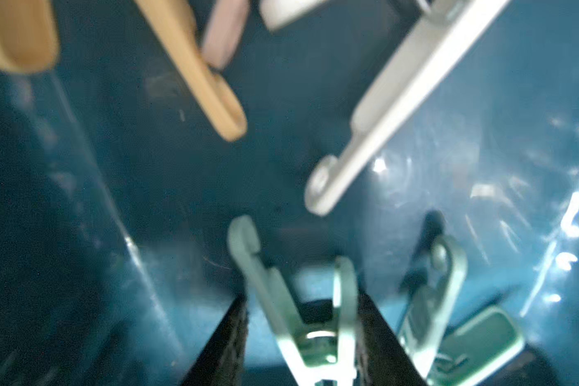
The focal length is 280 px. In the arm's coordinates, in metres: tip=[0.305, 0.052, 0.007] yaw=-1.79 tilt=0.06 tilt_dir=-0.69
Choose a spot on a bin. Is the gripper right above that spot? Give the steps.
Bin: pixel (14, 254)
Spot straight below the gripper: (296, 311)
Error right in the picture ≈ -0.060 m
Error up in the picture ≈ 0.043 m
Picture right, in the arm's axes = (cos(yaw), sin(yaw)) = (cos(-1.79), sin(-1.79)) = (-0.217, -0.976)
Picture up, in the arm's axes = (-sin(yaw), cos(yaw)) = (0.976, -0.217)
Move = error right × picture right + error up × picture up = -0.060 × (-0.217, -0.976) + 0.043 × (0.976, -0.217) = (0.055, 0.049) m
Goal = tip + move = (0.305, 0.052) + (0.055, 0.049) = (0.360, 0.101) m
Distance to move = √(0.055² + 0.049²) = 0.074 m
Lined up (within 0.02 m)? 0.074 ≥ 0.02, so no
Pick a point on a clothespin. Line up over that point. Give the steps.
Clothespin: pixel (318, 339)
Spot straight below the gripper: (296, 311)
Error right in the picture ≈ 0.007 m
Error up in the picture ≈ -0.003 m
Picture right, in the arm's axes = (cos(yaw), sin(yaw)) = (cos(-1.79), sin(-1.79)) = (-0.217, -0.976)
Picture up, in the arm's axes = (-sin(yaw), cos(yaw)) = (0.976, -0.217)
Move = error right × picture right + error up × picture up = 0.007 × (-0.217, -0.976) + (-0.003) × (0.976, -0.217) = (-0.004, -0.006) m
Goal = tip + move = (0.305, 0.052) + (-0.004, -0.006) = (0.301, 0.046) m
Distance to move = √((-0.004)² + (-0.006)²) = 0.007 m
Already lined up (within 0.02 m)? 0.007 < 0.02, so yes
